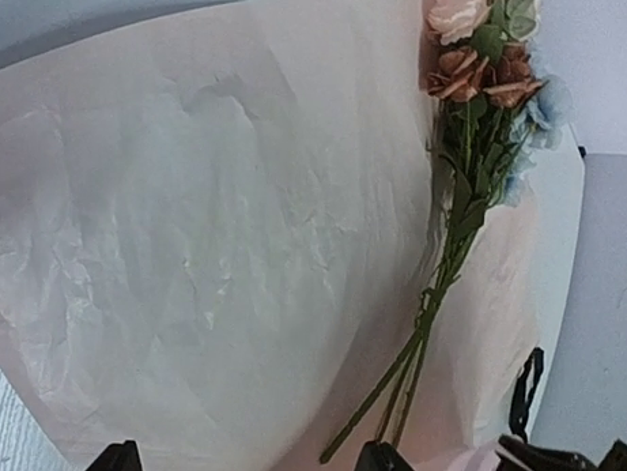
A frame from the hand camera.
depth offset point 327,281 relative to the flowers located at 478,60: -4.3 cm
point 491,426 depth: 57.3 cm
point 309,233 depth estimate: 27.2 cm
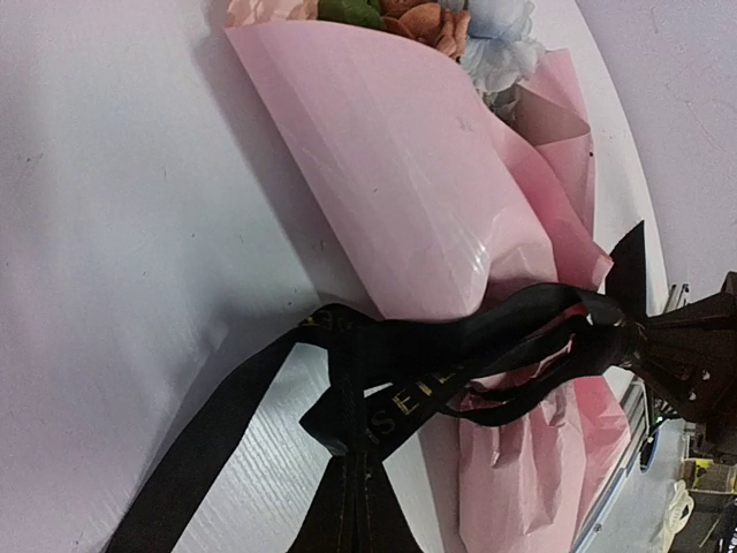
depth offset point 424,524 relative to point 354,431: 9.9 cm
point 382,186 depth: 12.8 cm
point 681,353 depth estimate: 15.7 cm
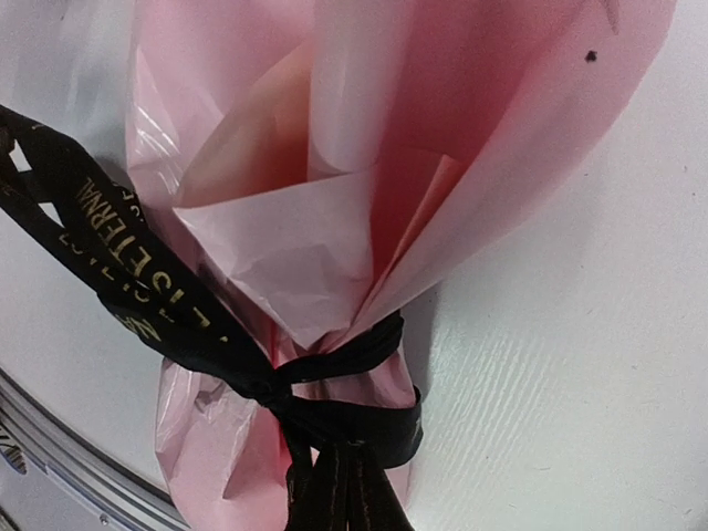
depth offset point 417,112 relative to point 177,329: 4.3 cm
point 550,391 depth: 16.3 cm
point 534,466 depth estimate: 17.2 cm
